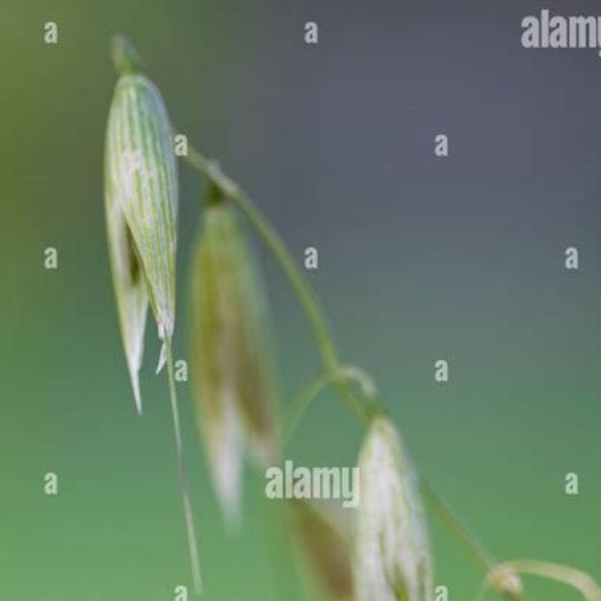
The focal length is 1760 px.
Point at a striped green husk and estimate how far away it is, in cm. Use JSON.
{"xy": [140, 213], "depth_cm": 12.0}
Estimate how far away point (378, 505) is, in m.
0.123
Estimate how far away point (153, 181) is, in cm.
12.0
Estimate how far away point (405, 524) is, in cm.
12.3
